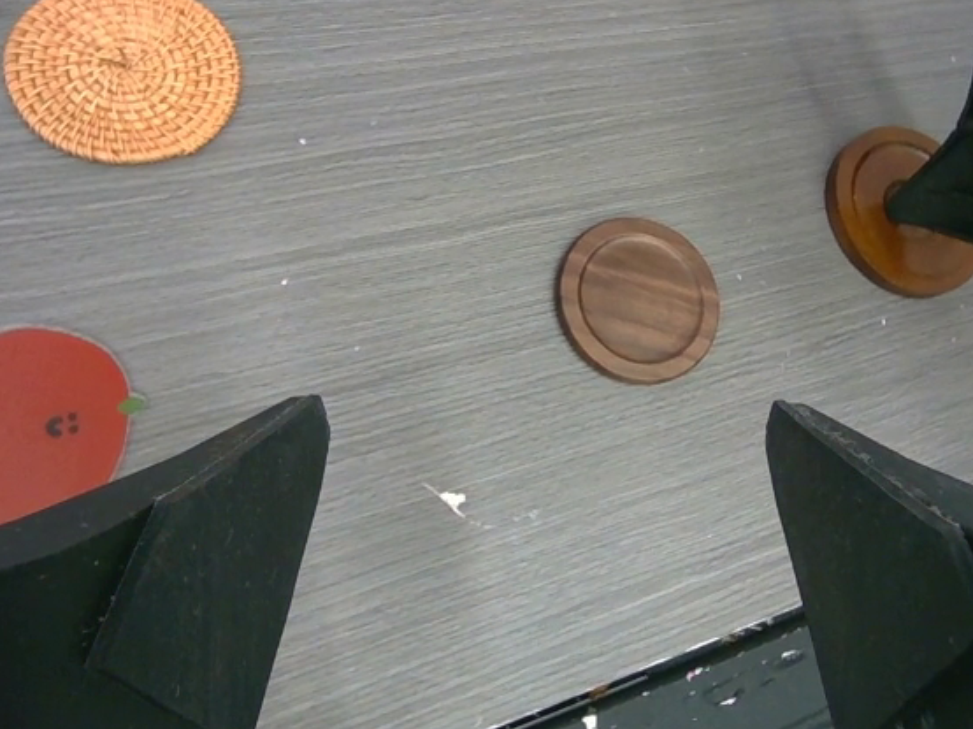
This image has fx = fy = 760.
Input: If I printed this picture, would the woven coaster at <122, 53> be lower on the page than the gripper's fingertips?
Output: No.
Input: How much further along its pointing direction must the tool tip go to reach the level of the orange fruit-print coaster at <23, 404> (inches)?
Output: Approximately 3.5 inches.
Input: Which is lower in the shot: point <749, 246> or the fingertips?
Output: The fingertips.
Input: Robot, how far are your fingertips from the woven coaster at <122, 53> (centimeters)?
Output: Approximately 32.0 centimeters.
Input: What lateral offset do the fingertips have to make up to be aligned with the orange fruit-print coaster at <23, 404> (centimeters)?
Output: Left by 21.7 centimeters.
